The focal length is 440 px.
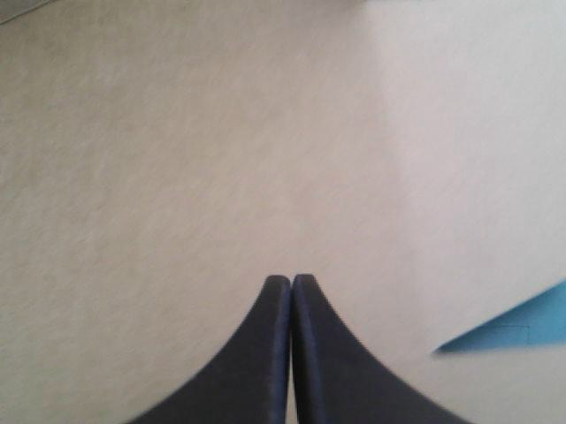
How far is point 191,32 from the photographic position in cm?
34.1

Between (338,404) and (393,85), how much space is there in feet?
0.86

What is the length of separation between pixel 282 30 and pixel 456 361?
25.2 cm

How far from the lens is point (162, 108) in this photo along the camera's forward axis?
0.31 m

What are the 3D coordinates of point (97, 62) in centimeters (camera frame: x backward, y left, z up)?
(-33.6, 14.1, 9.9)

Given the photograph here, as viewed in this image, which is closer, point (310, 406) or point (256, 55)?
point (310, 406)

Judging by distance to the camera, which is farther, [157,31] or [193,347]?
[157,31]

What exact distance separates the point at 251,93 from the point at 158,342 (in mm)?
173

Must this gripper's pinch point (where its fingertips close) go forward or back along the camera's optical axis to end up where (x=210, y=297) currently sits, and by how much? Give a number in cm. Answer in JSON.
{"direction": "forward", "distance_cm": 11.8}

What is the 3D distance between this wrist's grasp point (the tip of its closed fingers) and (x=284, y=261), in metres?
0.12

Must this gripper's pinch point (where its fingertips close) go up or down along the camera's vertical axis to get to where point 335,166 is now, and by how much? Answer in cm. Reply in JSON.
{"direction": "up", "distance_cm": 4.8}

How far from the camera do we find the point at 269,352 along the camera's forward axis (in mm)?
80

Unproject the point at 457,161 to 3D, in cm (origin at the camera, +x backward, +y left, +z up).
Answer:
(-26.6, -10.6, 1.8)

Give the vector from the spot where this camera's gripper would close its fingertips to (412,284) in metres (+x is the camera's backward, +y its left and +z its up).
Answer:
(-0.110, -0.068, -0.017)

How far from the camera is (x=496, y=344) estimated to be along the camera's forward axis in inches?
8.46

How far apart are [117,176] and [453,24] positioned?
25.7cm

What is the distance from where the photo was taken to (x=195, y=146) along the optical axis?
292mm

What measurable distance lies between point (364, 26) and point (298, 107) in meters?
0.09

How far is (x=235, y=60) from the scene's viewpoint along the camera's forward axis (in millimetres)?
324

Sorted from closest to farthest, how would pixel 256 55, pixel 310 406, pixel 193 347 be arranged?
1. pixel 310 406
2. pixel 193 347
3. pixel 256 55

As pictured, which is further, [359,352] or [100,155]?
[100,155]

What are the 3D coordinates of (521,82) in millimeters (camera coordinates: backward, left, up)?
(-285, -155, 71)

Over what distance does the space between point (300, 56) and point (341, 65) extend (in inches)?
1.25

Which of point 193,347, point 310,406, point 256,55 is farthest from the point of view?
point 256,55

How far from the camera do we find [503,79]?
28.8 cm

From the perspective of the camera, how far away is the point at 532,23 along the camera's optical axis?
308 mm

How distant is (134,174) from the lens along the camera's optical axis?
0.28m
